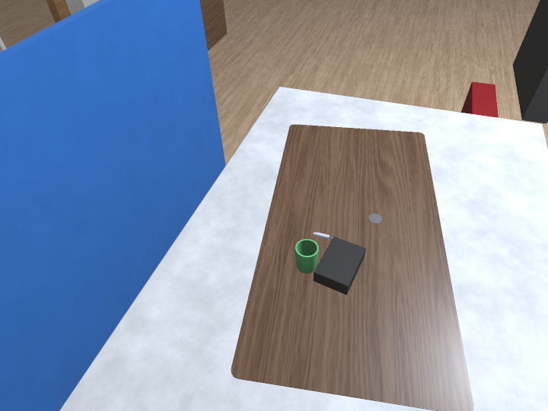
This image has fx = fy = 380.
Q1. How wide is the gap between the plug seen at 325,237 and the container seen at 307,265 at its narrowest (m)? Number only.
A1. 0.04

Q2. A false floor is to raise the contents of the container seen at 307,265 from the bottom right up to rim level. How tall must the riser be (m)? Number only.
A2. 0.04

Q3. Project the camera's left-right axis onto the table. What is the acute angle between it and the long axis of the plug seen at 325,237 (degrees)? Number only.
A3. 19

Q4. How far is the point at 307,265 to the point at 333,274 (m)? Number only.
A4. 0.04

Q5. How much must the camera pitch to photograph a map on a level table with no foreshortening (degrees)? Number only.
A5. 45

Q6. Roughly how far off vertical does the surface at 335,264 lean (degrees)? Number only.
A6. 90

